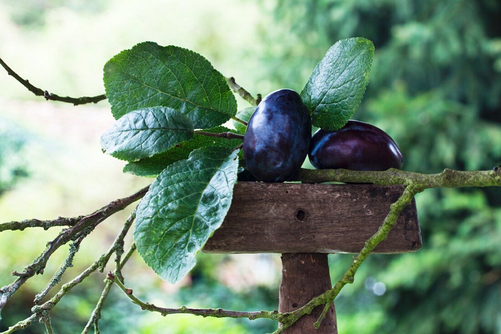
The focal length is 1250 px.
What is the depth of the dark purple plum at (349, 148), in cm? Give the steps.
Edge pixels: (308, 155), (402, 156)
Actual size ≈ 5.2 cm
Size in pixels = √((402 - 308)² + (156 - 155)²) = 94 px
Distance = focal length · actual size / size in pixels = 1250 · 5.2 / 94 = 69.1 cm
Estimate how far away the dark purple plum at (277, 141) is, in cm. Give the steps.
Edge pixels: (277, 90), (277, 182)
Actual size ≈ 4.9 cm
Size in pixels = 182 - 90 = 92 px
Distance = focal length · actual size / size in pixels = 1250 · 4.9 / 92 = 66.6 cm
